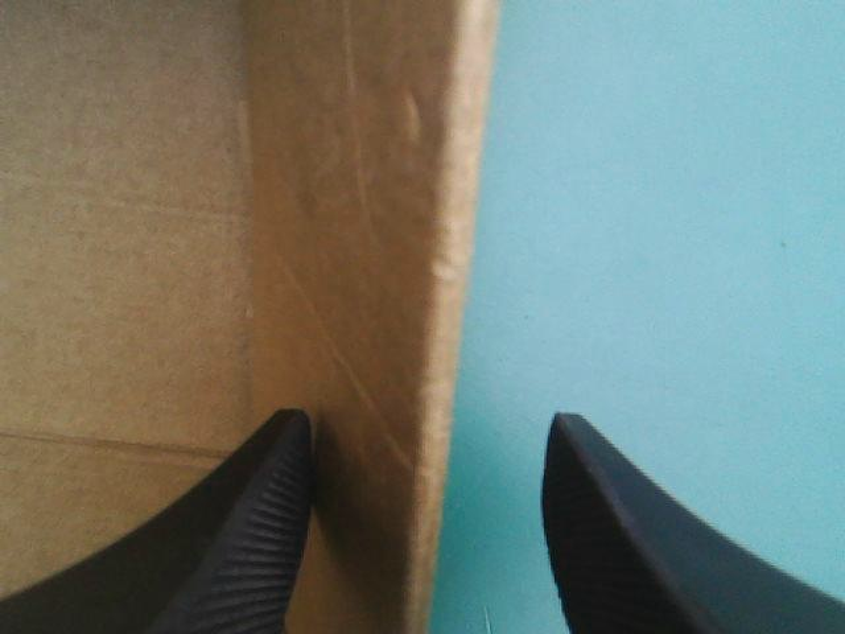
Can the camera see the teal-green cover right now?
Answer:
Yes.
